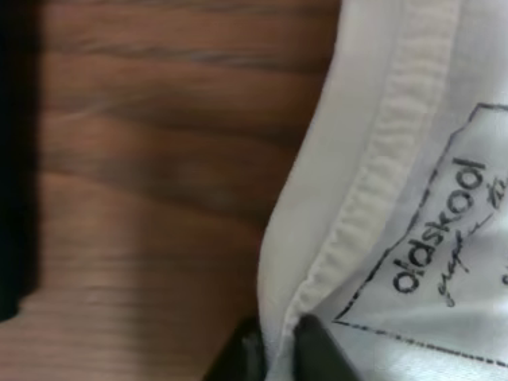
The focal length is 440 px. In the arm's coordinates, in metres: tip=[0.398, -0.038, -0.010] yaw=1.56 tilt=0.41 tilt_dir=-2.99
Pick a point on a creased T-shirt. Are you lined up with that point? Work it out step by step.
Creased T-shirt: pixel (488, 236)
Spot straight below the gripper: (275, 337)
Gap right in the picture ≈ 0.044 m
Gap up in the picture ≈ 0.023 m
Picture right, in the arm's axes = (cos(yaw), sin(yaw)) = (cos(1.56), sin(1.56)) = (0.011, 1.000)
Picture up, in the arm's axes = (-sin(yaw), cos(yaw)) = (-1.000, 0.011)
Move = gap right × picture right + gap up × picture up = 0.044 × (0.011, 1.000) + 0.023 × (-1.000, 0.011) = (-0.023, 0.044) m
Goal = tip + move = (0.398, -0.038) + (-0.023, 0.044) = (0.375, 0.006) m
Distance to move = √((-0.023)² + 0.044²) = 0.050 m
Lined up (within 0.02 m)? 0.050 ≥ 0.02, so no
